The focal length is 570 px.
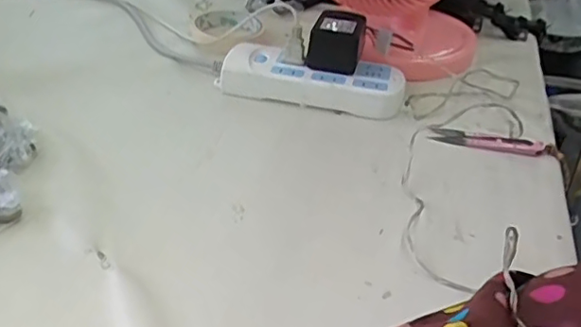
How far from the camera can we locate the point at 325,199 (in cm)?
45.4

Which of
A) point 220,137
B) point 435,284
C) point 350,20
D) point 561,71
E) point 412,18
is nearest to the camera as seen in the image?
point 435,284

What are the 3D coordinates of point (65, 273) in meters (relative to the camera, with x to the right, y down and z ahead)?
(-0.146, 0.072, 0.369)

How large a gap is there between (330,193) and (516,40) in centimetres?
42.3

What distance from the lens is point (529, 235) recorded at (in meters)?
0.435

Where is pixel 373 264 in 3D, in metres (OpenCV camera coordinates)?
(0.058, 0.071, 0.400)

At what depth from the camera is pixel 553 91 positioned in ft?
4.549

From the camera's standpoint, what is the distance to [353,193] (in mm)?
462

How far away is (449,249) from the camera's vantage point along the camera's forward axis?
0.414 metres

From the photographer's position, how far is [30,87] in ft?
1.825

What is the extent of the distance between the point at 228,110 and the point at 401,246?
234mm

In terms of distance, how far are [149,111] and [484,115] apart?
32.6cm

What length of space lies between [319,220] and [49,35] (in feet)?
1.399

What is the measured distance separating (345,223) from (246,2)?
0.454m

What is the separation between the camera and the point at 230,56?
58.1 centimetres

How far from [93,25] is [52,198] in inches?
12.82

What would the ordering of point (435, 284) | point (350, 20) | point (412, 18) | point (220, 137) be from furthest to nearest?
point (412, 18) → point (350, 20) → point (220, 137) → point (435, 284)

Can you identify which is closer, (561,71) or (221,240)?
(221,240)

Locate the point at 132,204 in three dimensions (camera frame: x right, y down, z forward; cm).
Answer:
(-11.9, 3.1, 42.8)

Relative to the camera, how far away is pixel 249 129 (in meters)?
0.531

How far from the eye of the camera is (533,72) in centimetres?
64.0

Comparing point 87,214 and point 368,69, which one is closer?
point 87,214

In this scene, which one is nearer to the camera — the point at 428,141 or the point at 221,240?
the point at 221,240
